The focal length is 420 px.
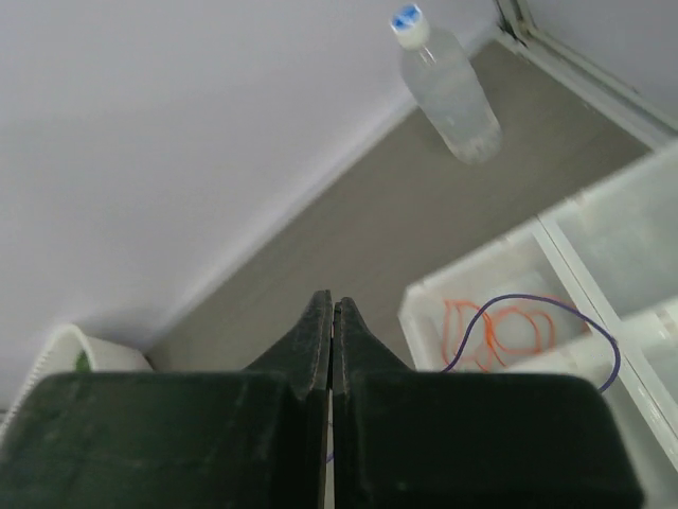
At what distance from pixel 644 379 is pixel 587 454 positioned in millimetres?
328

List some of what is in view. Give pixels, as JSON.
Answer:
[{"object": "thin purple wire", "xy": [530, 298]}, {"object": "orange wire", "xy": [507, 328]}]

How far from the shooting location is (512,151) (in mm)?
493

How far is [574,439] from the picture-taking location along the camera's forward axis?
0.102ft

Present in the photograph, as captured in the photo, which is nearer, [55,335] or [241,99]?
[241,99]

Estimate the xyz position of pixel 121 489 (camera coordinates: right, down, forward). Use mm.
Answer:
(-15, 17, 29)

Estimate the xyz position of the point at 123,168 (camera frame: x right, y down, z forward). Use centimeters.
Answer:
(-30.0, -11.9, 56.9)

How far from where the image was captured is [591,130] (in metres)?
0.445

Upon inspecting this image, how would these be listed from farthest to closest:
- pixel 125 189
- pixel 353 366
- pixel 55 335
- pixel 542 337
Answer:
pixel 55 335, pixel 125 189, pixel 542 337, pixel 353 366

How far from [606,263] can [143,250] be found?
653mm

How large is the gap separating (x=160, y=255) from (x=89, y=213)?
0.134 m

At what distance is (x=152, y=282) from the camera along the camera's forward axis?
74.7 cm

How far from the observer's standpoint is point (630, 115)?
1.422 feet

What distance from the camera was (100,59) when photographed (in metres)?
0.466

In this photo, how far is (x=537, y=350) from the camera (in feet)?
1.317

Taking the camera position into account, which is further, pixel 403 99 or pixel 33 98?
pixel 403 99

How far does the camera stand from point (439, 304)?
17.48 inches

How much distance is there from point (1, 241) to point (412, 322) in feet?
1.933
